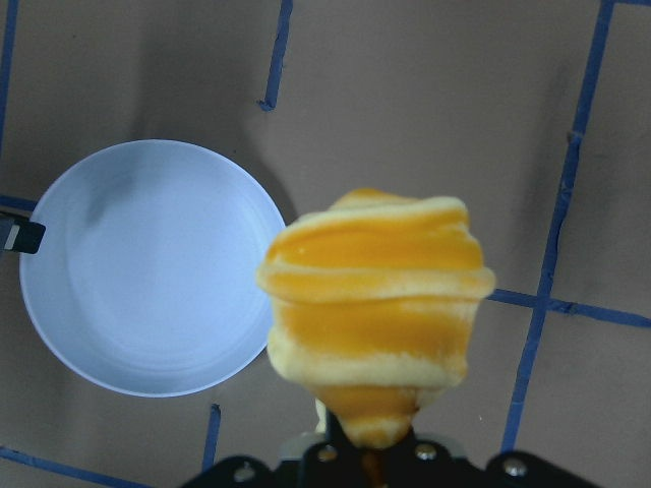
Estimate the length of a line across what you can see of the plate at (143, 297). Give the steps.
Actual size ≈ 21.0 cm
Opposite edges: (132, 393), (164, 140)
Size in the image = sqrt((164 - 132)^2 + (393 - 140)^2) = 255 px
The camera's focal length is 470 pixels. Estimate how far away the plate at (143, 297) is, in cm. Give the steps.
Depth = focal length * actual size / size in the image = 470 * 21.0 / 255 = 38.7 cm
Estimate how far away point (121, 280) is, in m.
0.41
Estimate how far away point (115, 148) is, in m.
0.37
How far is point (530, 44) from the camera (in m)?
0.36
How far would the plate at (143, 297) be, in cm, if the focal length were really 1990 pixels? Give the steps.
Depth = focal length * actual size / size in the image = 1990 * 21.0 / 255 = 163.9 cm
